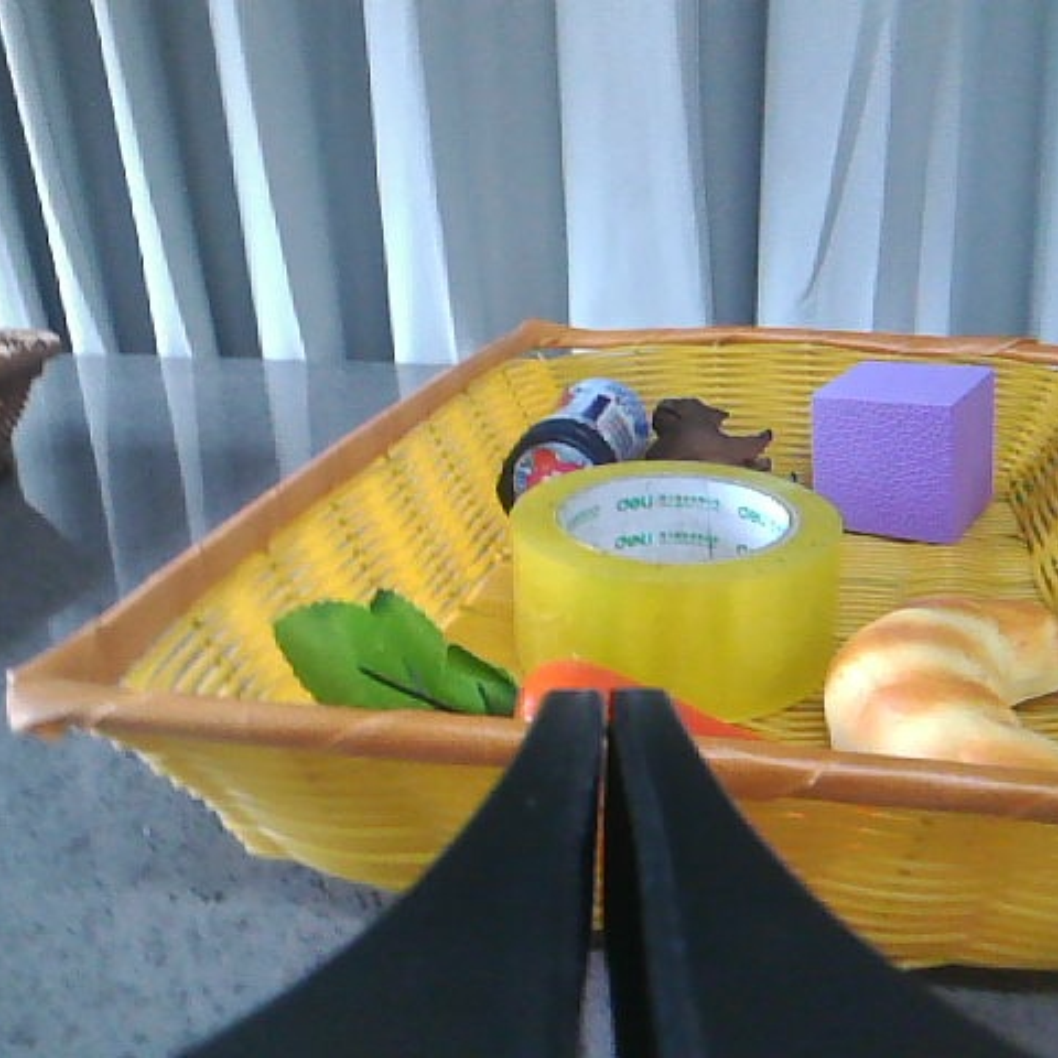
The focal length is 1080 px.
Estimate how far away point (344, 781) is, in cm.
23.2
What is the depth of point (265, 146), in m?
0.759
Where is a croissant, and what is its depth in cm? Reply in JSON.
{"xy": [962, 673], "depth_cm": 28.4}
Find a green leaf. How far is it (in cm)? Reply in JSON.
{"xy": [391, 655], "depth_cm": 28.1}
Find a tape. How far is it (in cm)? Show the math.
Position in the image: (675, 576)
Endpoints: (515, 570), (839, 606)
Size in the image = sqrt((839 - 515)^2 + (606 - 570)^2) = 326 px
Physical size ≈ 10.3 cm
Depth = focal length * physical size / size in the image = 1080 * 10.3 / 326 = 34.1 cm
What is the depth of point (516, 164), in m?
0.749
